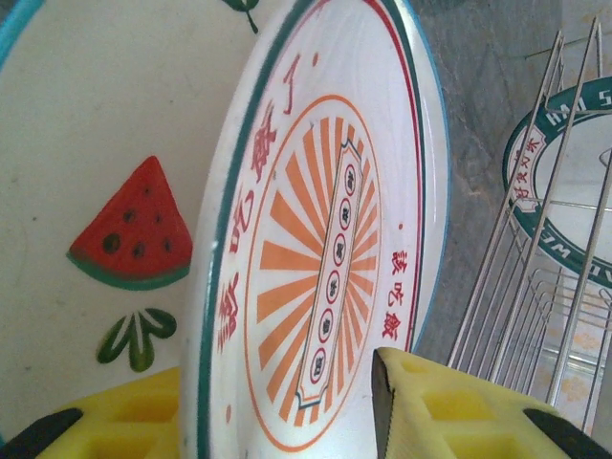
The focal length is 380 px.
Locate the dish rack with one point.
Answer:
(522, 258)

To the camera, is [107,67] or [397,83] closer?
[107,67]

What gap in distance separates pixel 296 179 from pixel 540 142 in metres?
0.269

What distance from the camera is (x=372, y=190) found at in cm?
15.2

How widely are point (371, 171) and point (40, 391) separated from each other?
12.3cm

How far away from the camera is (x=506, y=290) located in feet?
1.302

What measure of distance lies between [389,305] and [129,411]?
0.435ft

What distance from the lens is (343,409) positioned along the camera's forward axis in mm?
152

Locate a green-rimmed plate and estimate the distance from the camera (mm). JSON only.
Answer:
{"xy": [563, 209], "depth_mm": 267}

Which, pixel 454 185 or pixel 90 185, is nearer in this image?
pixel 90 185

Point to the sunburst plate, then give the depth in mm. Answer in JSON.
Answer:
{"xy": [325, 239], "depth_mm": 126}

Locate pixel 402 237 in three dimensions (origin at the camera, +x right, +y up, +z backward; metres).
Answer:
(0.048, -0.003, -0.180)

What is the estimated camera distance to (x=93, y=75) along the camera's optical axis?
0.279 feet

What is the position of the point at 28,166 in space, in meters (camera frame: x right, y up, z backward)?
(-0.056, 0.013, -0.076)

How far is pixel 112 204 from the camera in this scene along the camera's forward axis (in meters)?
0.093

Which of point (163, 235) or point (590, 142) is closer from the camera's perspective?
point (163, 235)

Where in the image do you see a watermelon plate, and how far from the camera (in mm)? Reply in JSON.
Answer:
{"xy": [95, 144], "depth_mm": 88}

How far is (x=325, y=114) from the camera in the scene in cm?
11.4

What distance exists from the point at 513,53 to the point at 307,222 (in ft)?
0.988

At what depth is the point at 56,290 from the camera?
85 mm

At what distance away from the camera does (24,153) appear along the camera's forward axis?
76 mm
